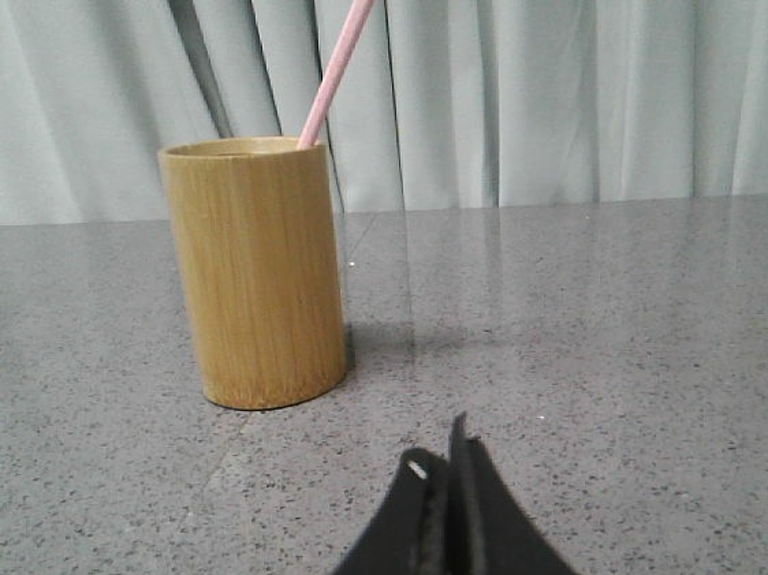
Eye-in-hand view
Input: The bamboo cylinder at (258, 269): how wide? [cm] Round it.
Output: 8 cm, roughly.
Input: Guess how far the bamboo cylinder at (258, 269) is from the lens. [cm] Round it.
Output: I'd estimate 33 cm.
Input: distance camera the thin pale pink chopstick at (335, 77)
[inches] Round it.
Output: Its depth is about 13 in.
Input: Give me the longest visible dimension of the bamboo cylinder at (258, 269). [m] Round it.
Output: 0.15 m.
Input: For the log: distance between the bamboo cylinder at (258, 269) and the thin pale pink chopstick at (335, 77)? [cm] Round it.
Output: The distance is about 10 cm.
